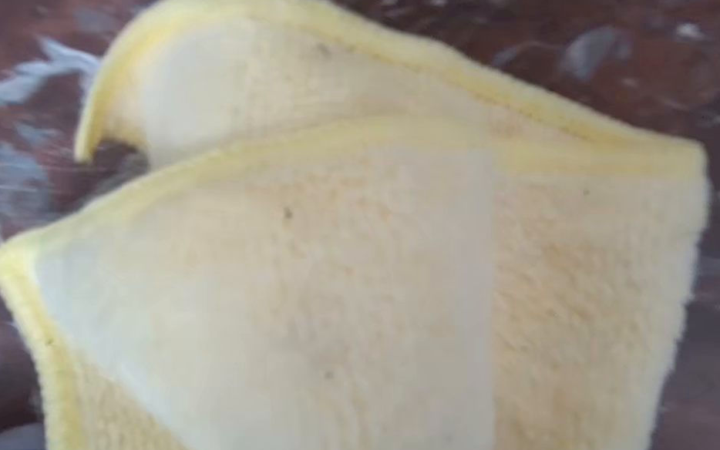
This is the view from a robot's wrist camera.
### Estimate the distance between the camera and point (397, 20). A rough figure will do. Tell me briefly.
Estimated at 10 centimeters.

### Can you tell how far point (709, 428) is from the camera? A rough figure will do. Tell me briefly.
It's 12 centimeters away.

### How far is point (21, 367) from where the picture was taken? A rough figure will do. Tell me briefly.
It's about 13 centimeters away.

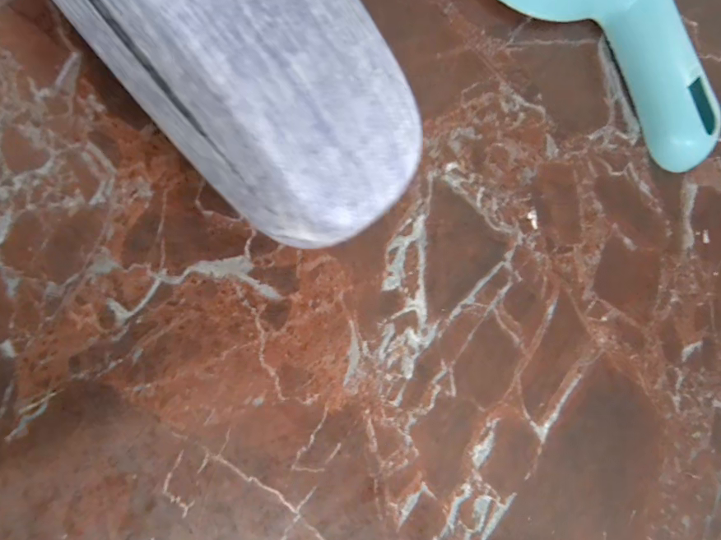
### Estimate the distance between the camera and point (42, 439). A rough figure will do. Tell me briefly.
Estimated at 13 centimeters.

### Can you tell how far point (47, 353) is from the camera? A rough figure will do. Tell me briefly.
It's 13 centimeters away.

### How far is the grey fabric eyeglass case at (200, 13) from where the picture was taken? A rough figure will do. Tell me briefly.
It's about 13 centimeters away.

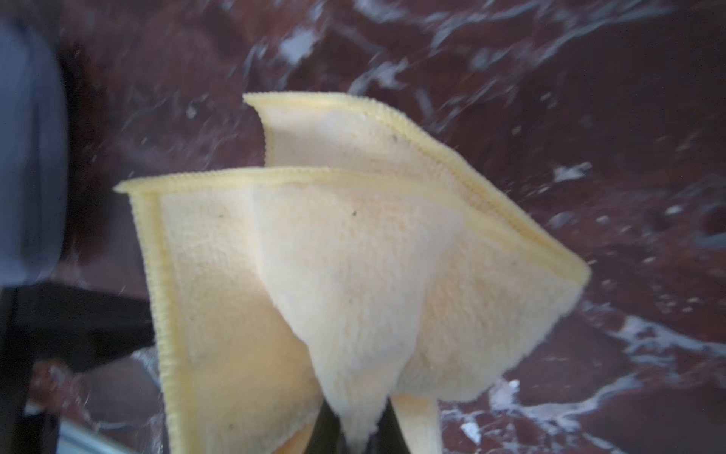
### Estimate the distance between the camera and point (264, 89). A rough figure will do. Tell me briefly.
Estimated at 15 centimeters.

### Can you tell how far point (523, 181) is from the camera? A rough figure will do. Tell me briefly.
It's 14 centimeters away.

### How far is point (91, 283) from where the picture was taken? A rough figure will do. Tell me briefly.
It's about 21 centimeters away.

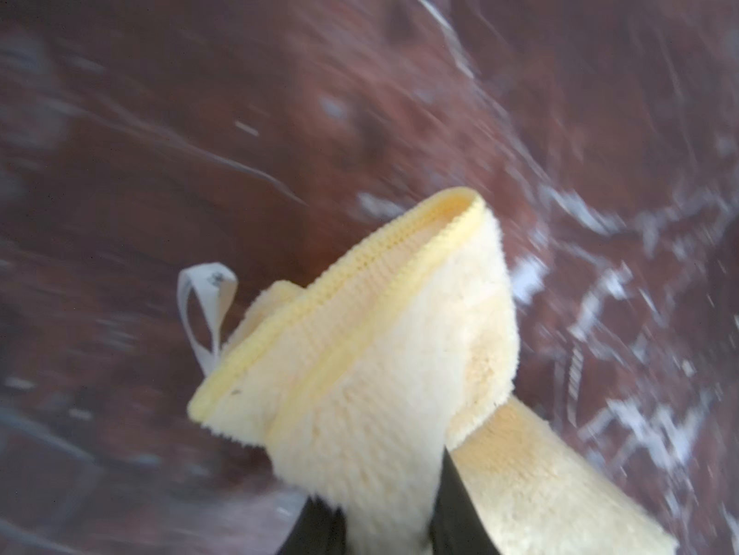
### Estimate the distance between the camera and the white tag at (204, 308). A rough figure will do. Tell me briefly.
Estimated at 10 centimeters.

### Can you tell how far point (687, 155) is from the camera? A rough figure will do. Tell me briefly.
It's 14 centimeters away.

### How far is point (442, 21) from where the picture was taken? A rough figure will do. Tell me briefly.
It's about 11 centimeters away.

